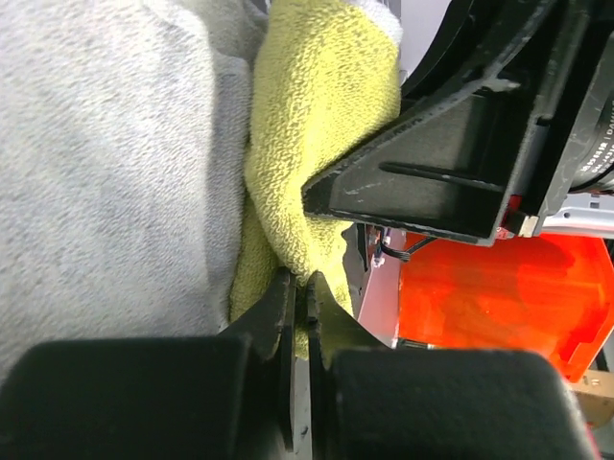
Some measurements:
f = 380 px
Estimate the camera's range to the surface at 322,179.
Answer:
About 5.6 in.
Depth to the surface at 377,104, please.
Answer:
About 5.5 in.
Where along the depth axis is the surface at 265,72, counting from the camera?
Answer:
About 5.0 in.
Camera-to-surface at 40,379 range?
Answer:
About 1.3 in.
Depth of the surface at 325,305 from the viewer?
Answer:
About 4.1 in.
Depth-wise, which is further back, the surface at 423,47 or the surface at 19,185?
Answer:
The surface at 423,47.
